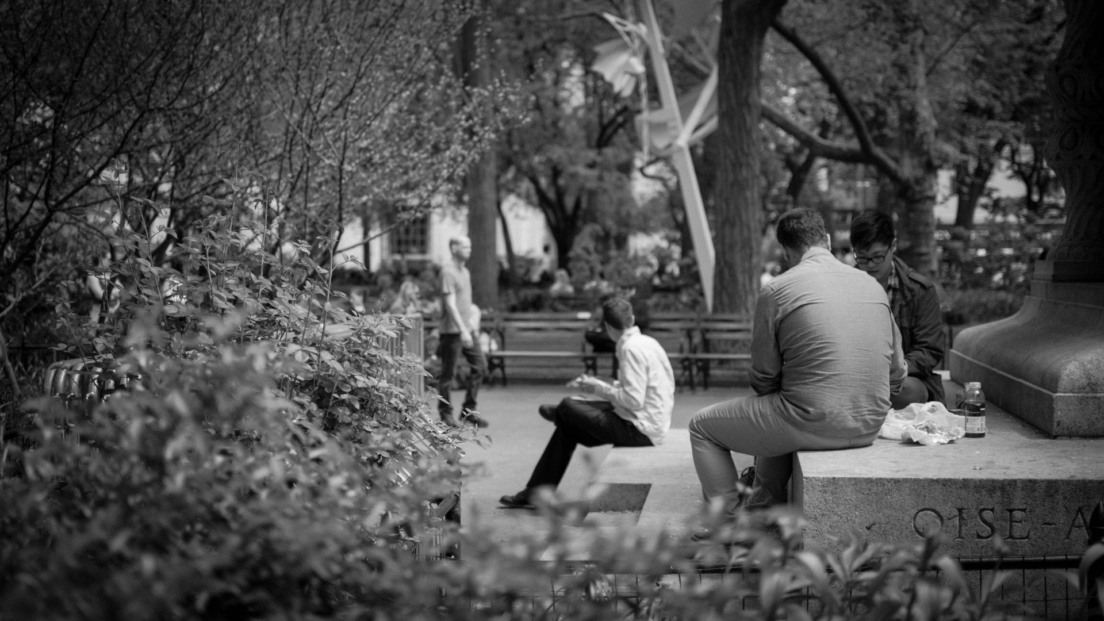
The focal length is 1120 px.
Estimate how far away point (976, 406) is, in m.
5.980
